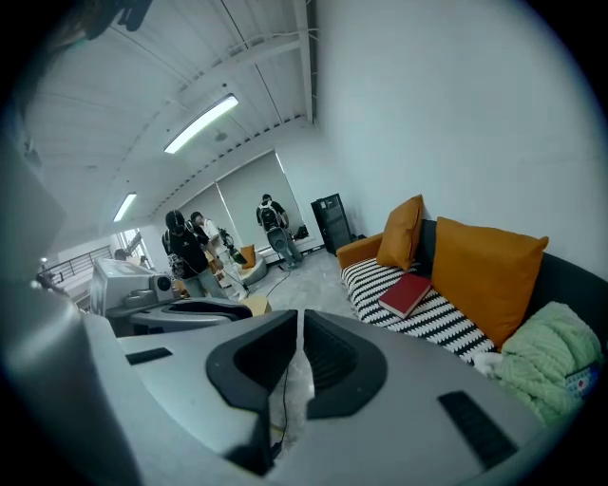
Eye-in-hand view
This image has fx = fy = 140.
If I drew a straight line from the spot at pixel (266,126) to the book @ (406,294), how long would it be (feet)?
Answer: roughly 11.8 feet
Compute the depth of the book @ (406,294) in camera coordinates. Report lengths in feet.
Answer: roughly 2.0 feet
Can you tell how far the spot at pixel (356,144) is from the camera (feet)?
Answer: roughly 4.7 feet
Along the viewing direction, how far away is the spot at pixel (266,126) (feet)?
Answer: roughly 8.3 feet
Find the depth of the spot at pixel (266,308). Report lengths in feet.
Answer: roughly 3.3 feet
